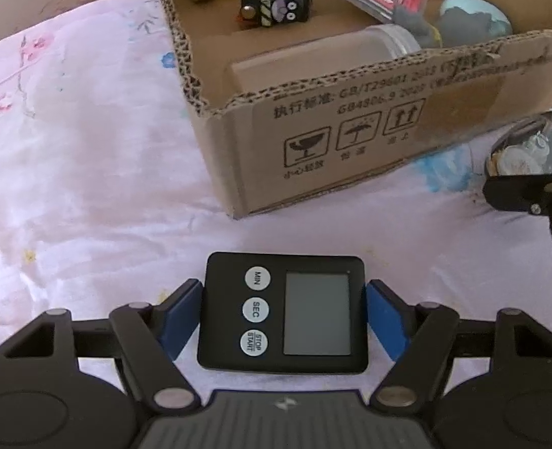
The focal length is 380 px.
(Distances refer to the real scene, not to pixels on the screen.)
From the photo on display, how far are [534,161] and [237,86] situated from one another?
15.9 cm

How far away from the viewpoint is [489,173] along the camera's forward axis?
0.18 meters

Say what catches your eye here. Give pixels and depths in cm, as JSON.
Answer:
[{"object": "cardboard box", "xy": [391, 120], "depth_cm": 15.6}, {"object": "dispenser", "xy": [525, 153], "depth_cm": 16.9}, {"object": "black digital timer", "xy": [282, 313], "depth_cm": 14.6}]

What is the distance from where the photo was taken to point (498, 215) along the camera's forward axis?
18.3 centimetres

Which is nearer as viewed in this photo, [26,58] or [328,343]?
[328,343]

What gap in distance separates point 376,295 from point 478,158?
119mm

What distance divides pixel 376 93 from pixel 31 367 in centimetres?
14.0

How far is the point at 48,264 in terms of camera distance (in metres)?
0.17

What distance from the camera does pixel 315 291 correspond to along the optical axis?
0.15 meters

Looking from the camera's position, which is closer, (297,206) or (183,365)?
(183,365)

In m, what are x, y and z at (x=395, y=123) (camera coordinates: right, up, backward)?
(0.054, 0.045, -0.159)

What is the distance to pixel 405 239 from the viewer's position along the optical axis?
17.8 centimetres

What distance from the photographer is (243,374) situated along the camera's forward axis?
0.15 m

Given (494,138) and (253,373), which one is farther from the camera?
(494,138)

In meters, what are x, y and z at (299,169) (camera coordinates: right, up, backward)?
(0.010, 0.024, -0.162)

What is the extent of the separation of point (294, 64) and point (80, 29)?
0.763ft

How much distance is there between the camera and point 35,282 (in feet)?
0.54

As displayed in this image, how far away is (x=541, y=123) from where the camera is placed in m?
0.18
